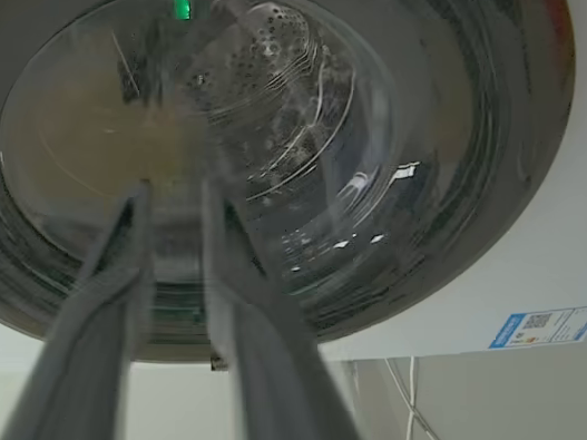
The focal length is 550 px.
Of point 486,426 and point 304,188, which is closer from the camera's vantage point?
point 304,188

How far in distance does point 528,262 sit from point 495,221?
0.15 metres

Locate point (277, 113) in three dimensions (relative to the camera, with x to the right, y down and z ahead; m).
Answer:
(-0.013, -0.086, 0.445)

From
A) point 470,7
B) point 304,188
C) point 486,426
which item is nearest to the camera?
point 470,7

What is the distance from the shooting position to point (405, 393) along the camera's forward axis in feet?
4.31

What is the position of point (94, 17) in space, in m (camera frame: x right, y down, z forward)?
(-0.120, -0.124, 0.313)

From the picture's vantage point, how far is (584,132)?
49.7 cm

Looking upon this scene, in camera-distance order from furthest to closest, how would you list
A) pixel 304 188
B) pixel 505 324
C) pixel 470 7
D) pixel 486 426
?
pixel 486 426 > pixel 505 324 > pixel 304 188 > pixel 470 7

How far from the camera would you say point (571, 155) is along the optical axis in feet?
1.68

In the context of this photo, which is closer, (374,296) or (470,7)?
(470,7)

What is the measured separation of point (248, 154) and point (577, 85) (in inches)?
9.96

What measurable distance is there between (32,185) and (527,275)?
1.604 ft

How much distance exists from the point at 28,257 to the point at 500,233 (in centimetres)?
38.9

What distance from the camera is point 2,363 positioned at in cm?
56.9

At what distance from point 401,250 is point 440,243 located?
0.03m

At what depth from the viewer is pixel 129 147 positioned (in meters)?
0.43

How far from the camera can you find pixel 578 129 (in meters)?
0.49

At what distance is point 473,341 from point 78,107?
511mm

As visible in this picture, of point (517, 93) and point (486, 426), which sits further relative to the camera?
point (486, 426)

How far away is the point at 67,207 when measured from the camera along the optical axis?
44.0cm

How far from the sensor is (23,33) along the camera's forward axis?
0.30 metres

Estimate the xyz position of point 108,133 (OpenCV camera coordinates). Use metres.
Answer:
(-0.144, -0.068, 0.411)

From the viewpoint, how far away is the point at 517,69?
383 mm
